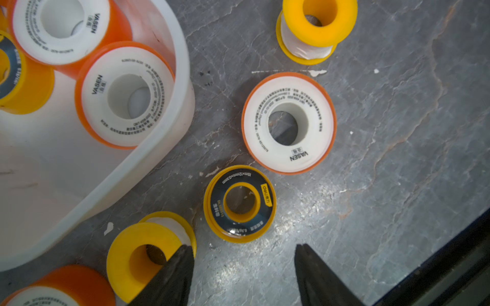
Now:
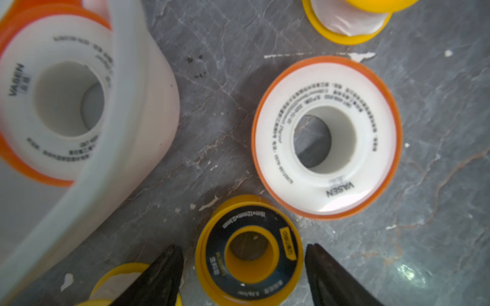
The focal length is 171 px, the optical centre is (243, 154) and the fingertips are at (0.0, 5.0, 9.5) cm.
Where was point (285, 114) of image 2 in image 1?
[263, 107]
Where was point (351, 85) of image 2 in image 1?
[304, 89]
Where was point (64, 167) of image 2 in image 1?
[123, 138]
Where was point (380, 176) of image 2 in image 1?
[324, 147]
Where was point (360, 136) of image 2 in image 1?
[311, 121]
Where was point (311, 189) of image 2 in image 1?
[280, 155]
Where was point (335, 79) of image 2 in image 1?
[294, 86]
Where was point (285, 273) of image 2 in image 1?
[265, 216]
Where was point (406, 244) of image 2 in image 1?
[354, 204]
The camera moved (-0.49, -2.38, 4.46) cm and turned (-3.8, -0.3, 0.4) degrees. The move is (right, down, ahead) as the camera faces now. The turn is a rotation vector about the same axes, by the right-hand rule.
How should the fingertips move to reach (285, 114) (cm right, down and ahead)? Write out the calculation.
Match in image 1: (263, 107)
Lens distortion: small
Without the rotation = (263, 107) rotated by (3.8, 0.3, -0.4) degrees = (264, 94)
Shift in x = 264 − 285 = -21 px
Pixels from centre = 264 − 243 = 21 px
Depth = (focal length × move right − pixels from centre × move ahead) ÷ shift = (171 × (-0.49) − 21 × 4.46) ÷ (-21) = (-83.79 − 93.66) ÷ (-21) = -177.45 ÷ (-21) = 8.4 cm
Right of the camera = (x − centre x) × depth ÷ focal length = (285 − 243) × 8.4 ÷ 171 = 2.1 cm
Down from the camera = (y − centre y) × depth ÷ focal length = (114 − 154) × 8.4 ÷ 171 = -2.0 cm
From the fingertips = (right, down, depth) − fingertips = (2.1, -2.0, 8.4) − (0.0, 5.0, 9.5) = (2.1, -7.0, -1.1) cm
If I closed now, would that point be between the fingertips? no
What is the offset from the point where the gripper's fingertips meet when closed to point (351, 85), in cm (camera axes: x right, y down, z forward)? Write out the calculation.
Match in image 1: (304, 89)
Lens distortion: small
Without the rotation = (304, 89) rotated by (3.8, 0.3, -0.4) degrees = (306, 75)
Shift in x = 306 − 351 = -45 px
Pixels from centre = 306 − 243 = 63 px
Depth = (focal length × move right − pixels from centre × move ahead) ÷ shift = (171 × (-0.49) − 63 × 4.46) ÷ (-45) = (-83.79 − 280.98) ÷ (-45) = -364.77 ÷ (-45) = 8.1 cm
Right of the camera ≈ 5.1 cm
Down from the camera ≈ -3.1 cm
From the fingertips = (right, down, depth) − fingertips = (5.1, -3.1, 8.1) − (0.0, 5.0, 9.5) = (5.1, -8.1, -1.4) cm
If I closed now, would that point be between the fingertips? no
